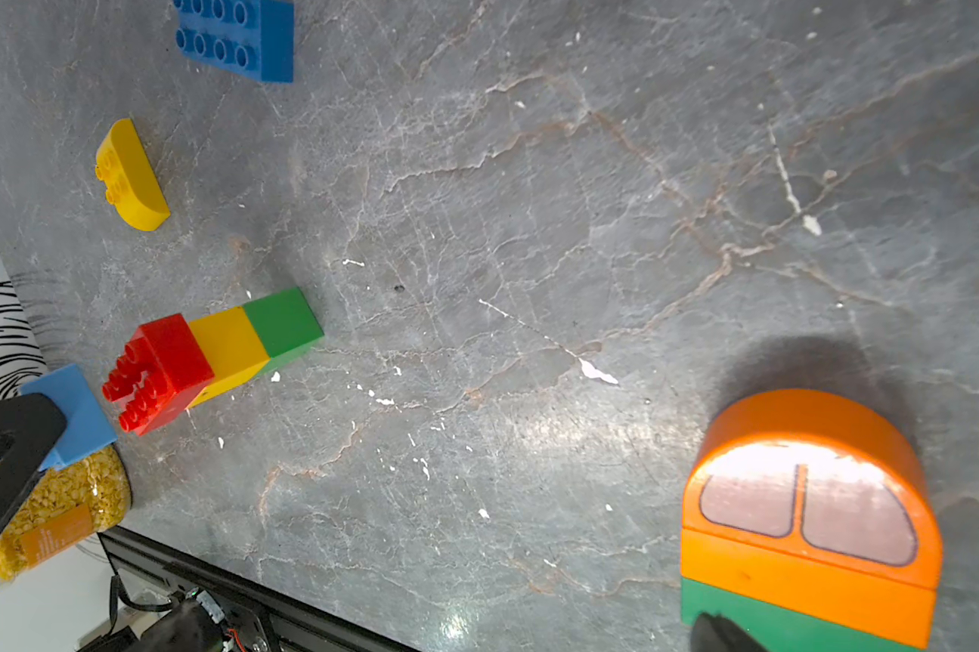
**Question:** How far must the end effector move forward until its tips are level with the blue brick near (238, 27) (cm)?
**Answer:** around 20.9 cm

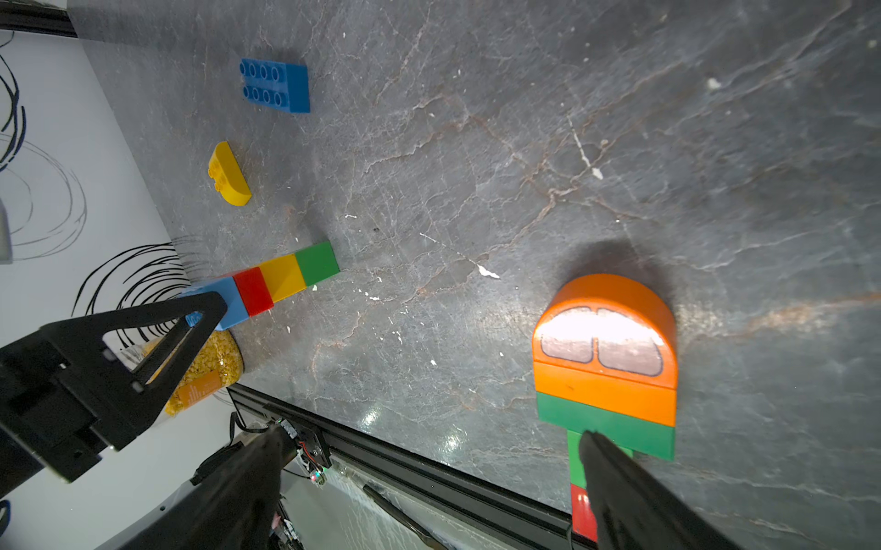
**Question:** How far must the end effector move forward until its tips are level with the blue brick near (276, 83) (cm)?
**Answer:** around 21.7 cm

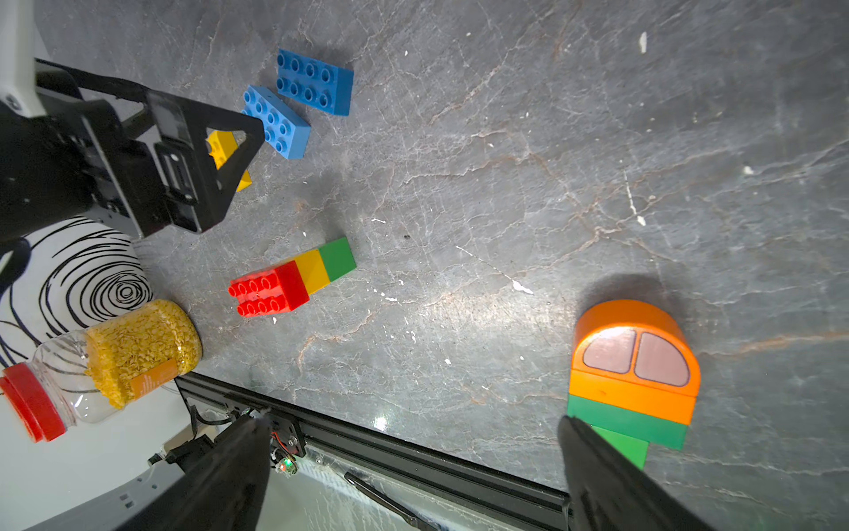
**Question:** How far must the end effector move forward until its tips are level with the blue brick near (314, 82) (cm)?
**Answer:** around 21.0 cm

